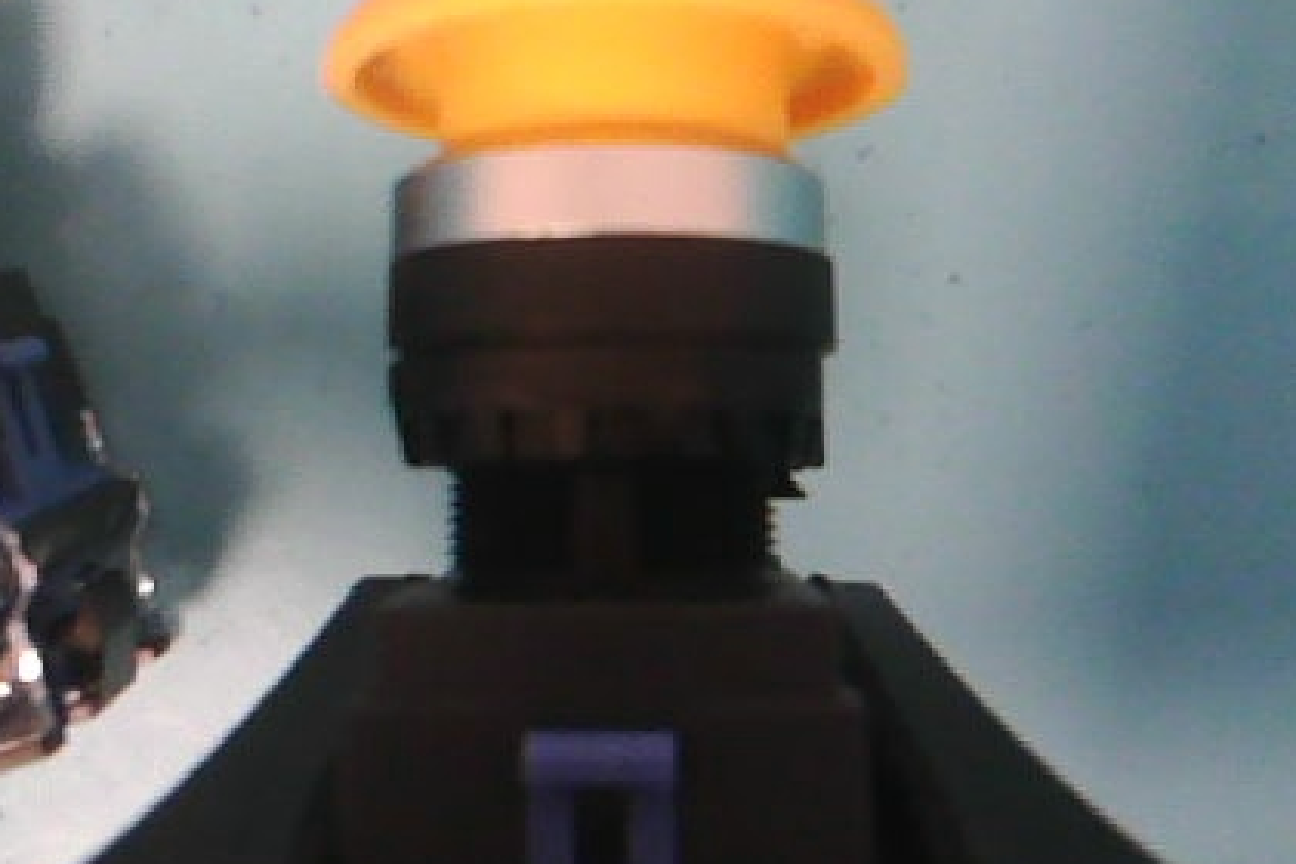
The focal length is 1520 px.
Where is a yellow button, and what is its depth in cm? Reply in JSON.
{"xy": [556, 38], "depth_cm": 10.1}
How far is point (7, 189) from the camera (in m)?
0.158
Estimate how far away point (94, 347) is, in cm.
15.9
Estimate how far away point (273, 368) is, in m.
0.162
